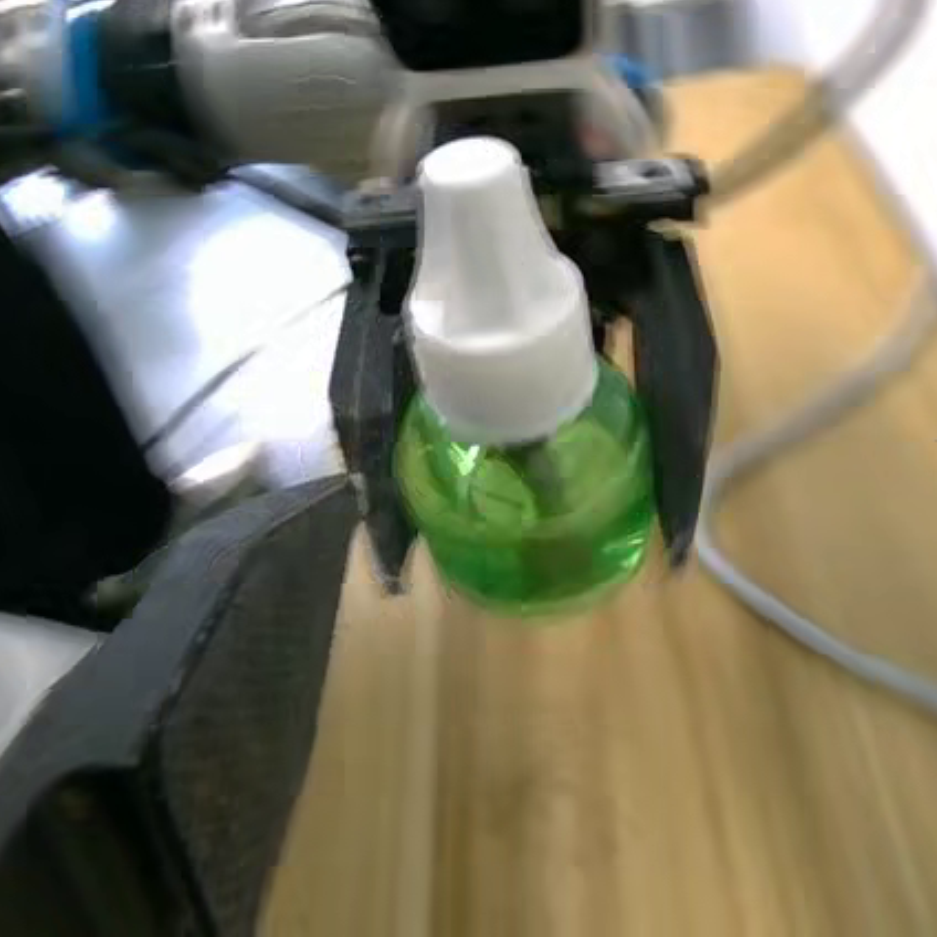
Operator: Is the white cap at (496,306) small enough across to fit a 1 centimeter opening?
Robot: no
